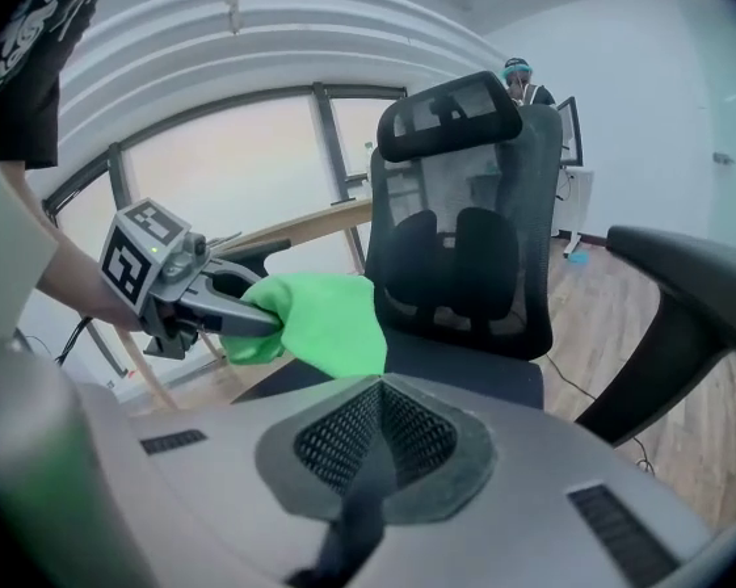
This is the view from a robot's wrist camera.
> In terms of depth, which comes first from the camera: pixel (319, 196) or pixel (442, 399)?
Pixel (442, 399)
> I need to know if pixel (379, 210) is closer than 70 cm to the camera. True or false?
True
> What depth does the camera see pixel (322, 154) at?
154.2 cm
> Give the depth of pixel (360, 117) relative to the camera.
158.0 cm
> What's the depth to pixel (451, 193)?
36.0 cm
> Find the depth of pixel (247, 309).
18.6 cm
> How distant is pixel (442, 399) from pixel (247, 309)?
19.1 cm
